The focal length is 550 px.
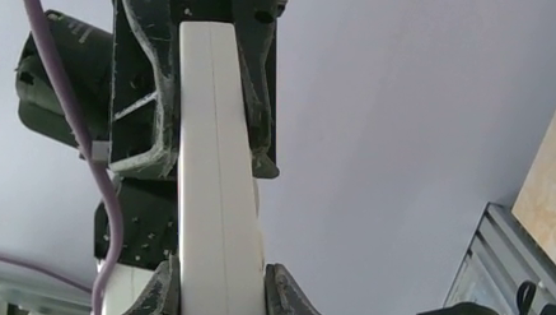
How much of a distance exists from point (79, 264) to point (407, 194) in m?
0.484

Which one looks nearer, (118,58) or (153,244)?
(118,58)

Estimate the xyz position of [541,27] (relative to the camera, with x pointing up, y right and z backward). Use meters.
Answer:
(0.148, 0.303, -0.663)

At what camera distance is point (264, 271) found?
0.128 m

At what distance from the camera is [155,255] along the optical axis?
35.7 cm

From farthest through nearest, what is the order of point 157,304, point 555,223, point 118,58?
point 555,223, point 118,58, point 157,304

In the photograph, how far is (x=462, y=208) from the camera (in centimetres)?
74.8

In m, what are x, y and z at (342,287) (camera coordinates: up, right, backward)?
(-0.188, 0.092, -0.792)

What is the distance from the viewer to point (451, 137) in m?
0.712

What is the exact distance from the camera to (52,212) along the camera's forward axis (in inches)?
30.16

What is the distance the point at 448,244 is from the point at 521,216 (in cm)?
12.9

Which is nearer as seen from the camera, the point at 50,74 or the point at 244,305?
the point at 244,305

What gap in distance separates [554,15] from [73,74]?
569mm

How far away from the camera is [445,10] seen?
65.7 cm

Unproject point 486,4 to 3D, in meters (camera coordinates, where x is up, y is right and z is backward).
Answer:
(0.173, 0.237, -0.655)

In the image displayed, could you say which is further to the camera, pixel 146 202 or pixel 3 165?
pixel 3 165

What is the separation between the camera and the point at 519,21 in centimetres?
66.0

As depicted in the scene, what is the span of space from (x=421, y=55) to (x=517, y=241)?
24.5cm

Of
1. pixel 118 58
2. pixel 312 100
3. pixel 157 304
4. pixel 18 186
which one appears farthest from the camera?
pixel 18 186

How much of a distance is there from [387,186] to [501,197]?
5.97 inches

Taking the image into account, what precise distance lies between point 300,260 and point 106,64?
0.528m

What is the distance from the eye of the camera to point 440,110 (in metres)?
0.700

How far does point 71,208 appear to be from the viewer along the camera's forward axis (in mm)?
764
